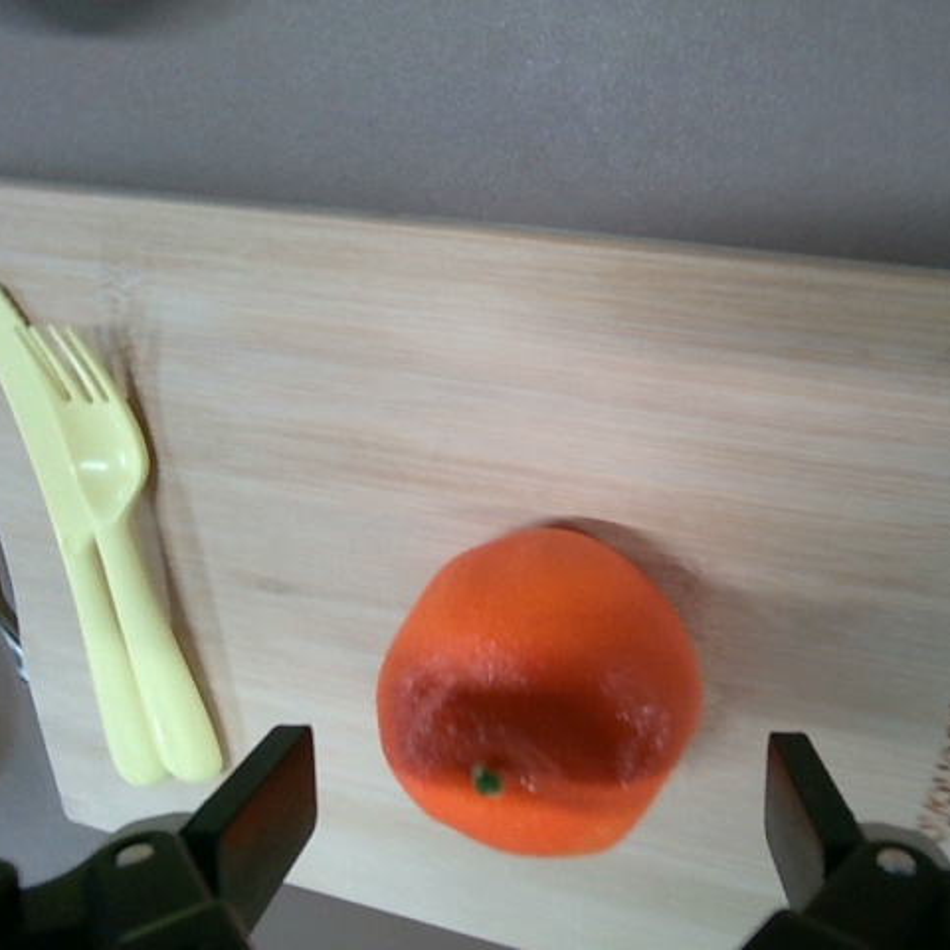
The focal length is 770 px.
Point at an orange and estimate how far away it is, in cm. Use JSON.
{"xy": [541, 689], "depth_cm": 15.6}
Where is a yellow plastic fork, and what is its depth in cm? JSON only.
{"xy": [119, 535], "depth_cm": 22.3}
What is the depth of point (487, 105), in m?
0.177
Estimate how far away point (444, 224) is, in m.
0.179
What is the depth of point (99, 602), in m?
0.239
